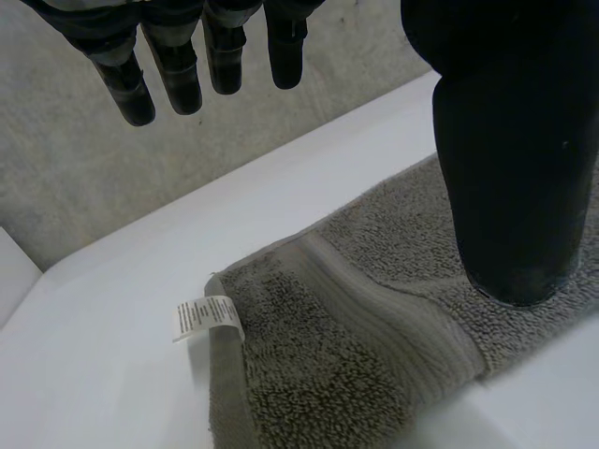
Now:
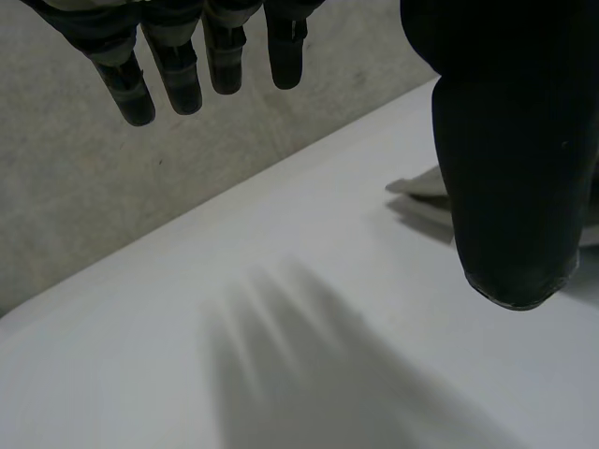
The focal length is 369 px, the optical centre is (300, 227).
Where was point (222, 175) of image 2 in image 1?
[260, 138]
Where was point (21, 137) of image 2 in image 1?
[67, 92]
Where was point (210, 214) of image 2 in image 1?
[249, 177]
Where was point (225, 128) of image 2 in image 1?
[265, 90]
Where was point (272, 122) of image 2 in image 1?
[314, 85]
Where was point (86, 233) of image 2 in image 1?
[126, 191]
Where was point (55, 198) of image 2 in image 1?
[98, 155]
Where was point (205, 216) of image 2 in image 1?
[244, 179]
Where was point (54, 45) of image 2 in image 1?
out of view
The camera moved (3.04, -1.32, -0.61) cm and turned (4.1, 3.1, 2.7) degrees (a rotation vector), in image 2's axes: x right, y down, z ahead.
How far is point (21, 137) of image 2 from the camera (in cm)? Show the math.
In image 1: (67, 92)
Lens distortion: small
Corrected for the turn = (67, 92) rotated by (-4.1, -3.1, -2.7) degrees = (38, 129)
Shift in x = 38 − 21 = 17 px
Pixels from centre = 38 − 300 = -262 px
Depth = (focal length × move right − pixels from centre × move ahead) / shift = (369 × 3.04 − (-262) × (-0.61)) / 17 = (1121.76 − 159.82) / 17 = 961.94 / 17 = 56.6 cm
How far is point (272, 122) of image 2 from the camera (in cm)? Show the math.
In image 1: (314, 85)
Lens distortion: small
Corrected for the turn = (314, 85) rotated by (-4.1, -3.1, -2.7) degrees = (288, 115)
Shift in x = 288 − 272 = 16 px
Pixels from centre = 288 − 300 = -12 px
Depth = (focal length × move right − pixels from centre × move ahead) / shift = (369 × 3.04 − (-12) × (-0.61)) / 16 = (1121.76 − 7.32) / 16 = 1114.44 / 16 = 69.7 cm
